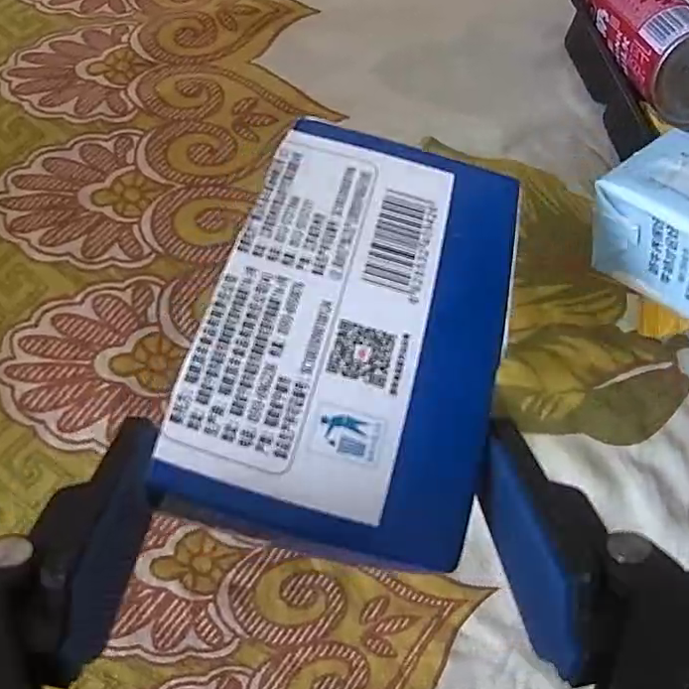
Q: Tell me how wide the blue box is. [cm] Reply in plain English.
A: 5.5cm wide.
